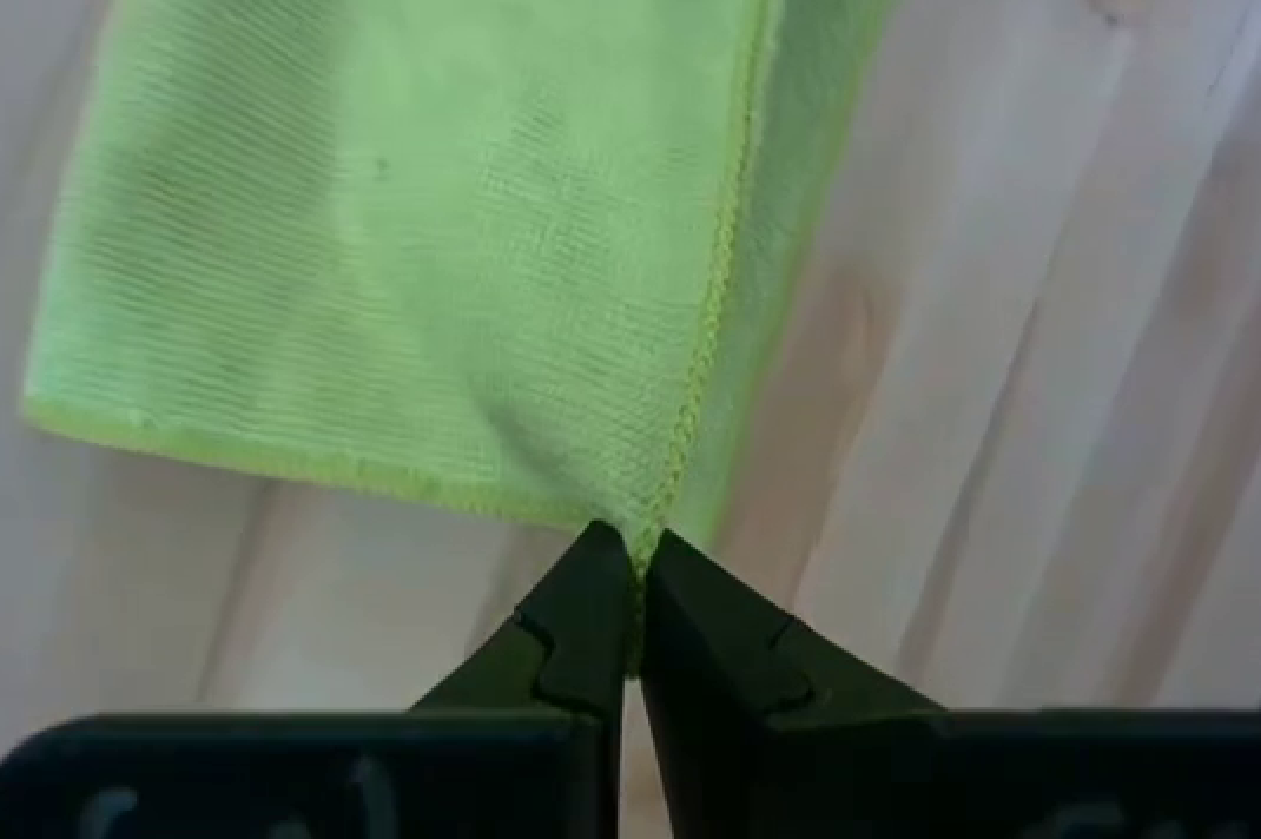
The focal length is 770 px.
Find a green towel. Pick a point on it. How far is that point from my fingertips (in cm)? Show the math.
Where the fingertips would meet: pixel (628, 555), depth: about 11.0 cm
Green towel: pixel (439, 203), depth: about 14.4 cm
Ahead = object depth - fingertip depth = 14.4 - 11.0 = 3.4 cm
Right of the fingertips: about -3.2 cm
Down from the fingertips: about -6.0 cm
Distance = sqrt(ahead^2 + right^2 + down^2) = sqrt(3.4^2 + (-3.2)^2 + (-6.0)^2) = 7.6 cm
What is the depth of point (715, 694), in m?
0.066
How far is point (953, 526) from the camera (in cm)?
22.5
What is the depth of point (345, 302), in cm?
14.4
